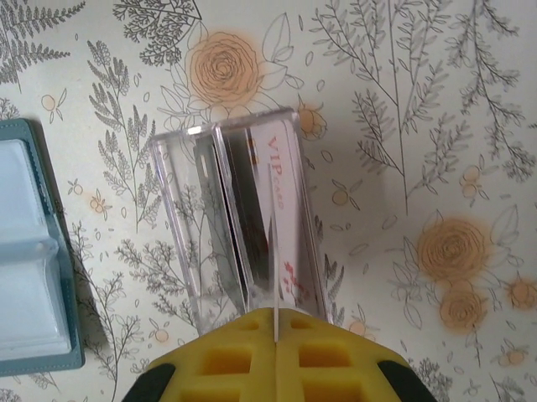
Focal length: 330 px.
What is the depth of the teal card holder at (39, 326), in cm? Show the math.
Actual size ≈ 13.6 cm
Edge pixels: (42, 154), (42, 371)
Size in pixels = 371 − 154 = 217 px
Distance = focal length × actual size ÷ size in pixels = 330 × 13.6 ÷ 217 = 20.7 cm
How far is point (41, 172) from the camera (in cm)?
19.1
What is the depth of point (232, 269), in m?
0.20
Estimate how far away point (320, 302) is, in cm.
13.8
